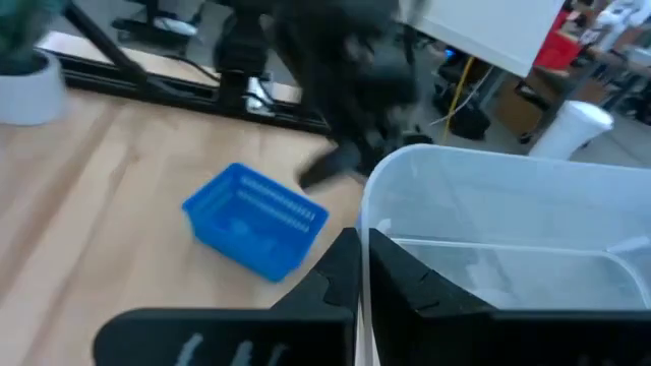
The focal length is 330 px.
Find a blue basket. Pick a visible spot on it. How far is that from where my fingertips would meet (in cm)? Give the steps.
Where the fingertips would meet: at (358, 240), depth ≈ 10.9 cm
Blue basket: at (254, 220), depth ≈ 46.5 cm
Forward = object depth - fingertip depth = 46.5 - 10.9 = 35.6 cm
Right of the fingertips ≈ -11.1 cm
Down from the fingertips ≈ 3.1 cm
Total distance = √(forward² + right² + down²) = √(35.6² + (-11.1)² + 3.1²) = 37.4 cm
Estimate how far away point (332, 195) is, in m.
0.553
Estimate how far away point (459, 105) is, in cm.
298.5
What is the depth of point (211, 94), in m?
0.624
